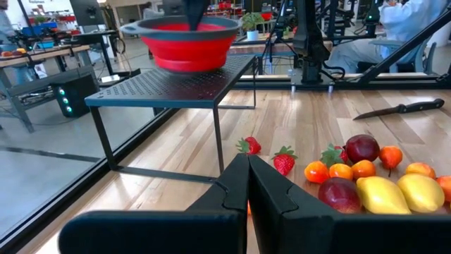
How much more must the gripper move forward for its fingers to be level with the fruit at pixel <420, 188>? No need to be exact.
About 0.13m.
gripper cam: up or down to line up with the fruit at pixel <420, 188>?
Down.
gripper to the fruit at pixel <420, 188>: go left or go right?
Right.
